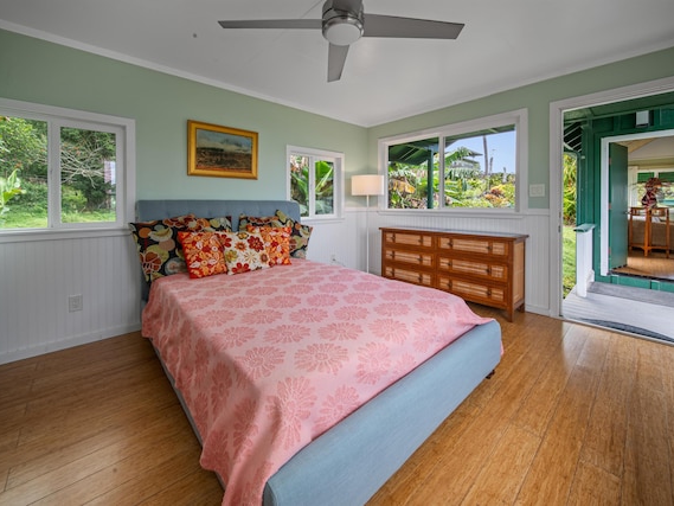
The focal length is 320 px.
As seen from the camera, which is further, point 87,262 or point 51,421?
point 87,262

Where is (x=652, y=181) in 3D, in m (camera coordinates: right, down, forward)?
(4.80, -1.08, 5.00)

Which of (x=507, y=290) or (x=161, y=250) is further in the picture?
(x=507, y=290)

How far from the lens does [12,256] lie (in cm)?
231

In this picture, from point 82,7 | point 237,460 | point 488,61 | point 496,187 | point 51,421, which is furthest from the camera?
point 496,187

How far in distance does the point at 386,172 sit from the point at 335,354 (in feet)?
13.7

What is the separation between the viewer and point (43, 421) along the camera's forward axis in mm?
1694

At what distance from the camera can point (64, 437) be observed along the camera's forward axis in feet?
5.17

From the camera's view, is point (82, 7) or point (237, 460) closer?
point (237, 460)

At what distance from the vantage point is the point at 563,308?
3.80 metres

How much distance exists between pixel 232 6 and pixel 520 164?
3130mm

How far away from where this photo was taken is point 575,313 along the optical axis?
3596mm

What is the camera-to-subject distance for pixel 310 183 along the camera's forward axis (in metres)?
4.42

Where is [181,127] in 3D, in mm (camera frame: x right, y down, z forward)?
(-1524, -1229, 3087)

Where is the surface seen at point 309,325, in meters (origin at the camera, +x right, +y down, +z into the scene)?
(-0.13, 0.35, 1.52)

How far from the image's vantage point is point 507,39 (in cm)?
260

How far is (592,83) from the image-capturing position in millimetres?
3041

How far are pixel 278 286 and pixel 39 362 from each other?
1917 mm

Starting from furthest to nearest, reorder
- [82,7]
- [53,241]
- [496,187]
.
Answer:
[496,187] > [53,241] > [82,7]

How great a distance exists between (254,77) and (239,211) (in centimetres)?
136

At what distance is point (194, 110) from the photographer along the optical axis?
3.17 m

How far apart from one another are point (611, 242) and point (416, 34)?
503 cm

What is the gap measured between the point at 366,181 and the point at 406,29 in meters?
2.80
